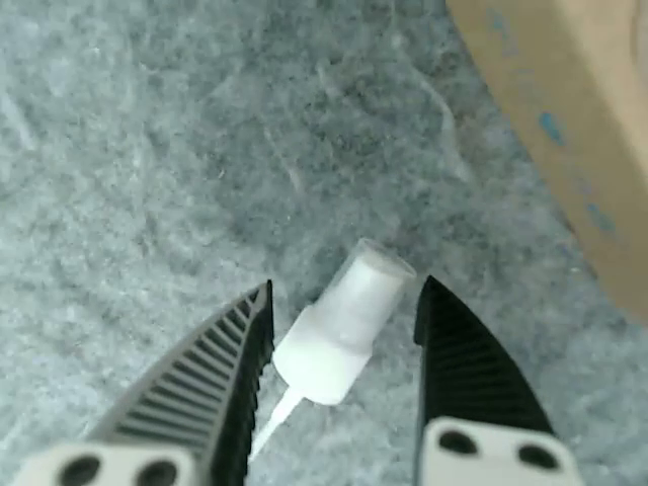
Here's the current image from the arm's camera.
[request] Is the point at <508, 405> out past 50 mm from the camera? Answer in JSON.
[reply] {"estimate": true}
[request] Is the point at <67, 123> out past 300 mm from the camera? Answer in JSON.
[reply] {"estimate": false}
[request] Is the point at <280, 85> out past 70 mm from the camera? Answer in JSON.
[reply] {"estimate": true}
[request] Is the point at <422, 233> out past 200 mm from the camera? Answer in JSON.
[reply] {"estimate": false}
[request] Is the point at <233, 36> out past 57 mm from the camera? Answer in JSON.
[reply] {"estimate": true}
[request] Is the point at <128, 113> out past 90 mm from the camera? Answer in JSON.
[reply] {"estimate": true}
